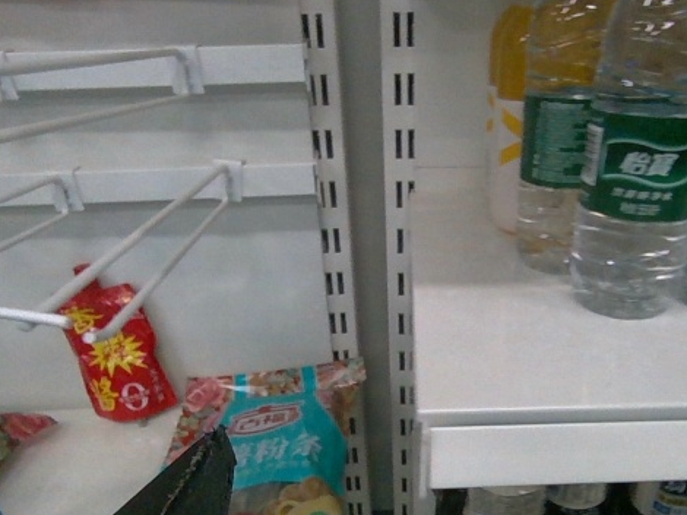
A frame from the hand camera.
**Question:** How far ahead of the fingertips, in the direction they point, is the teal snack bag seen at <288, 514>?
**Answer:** About 0.252 meters.

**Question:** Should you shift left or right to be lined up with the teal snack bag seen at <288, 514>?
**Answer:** I'm going with left.

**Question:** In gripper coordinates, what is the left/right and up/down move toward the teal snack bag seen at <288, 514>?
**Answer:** You'd move 0.113 meters left and 0.303 meters down.

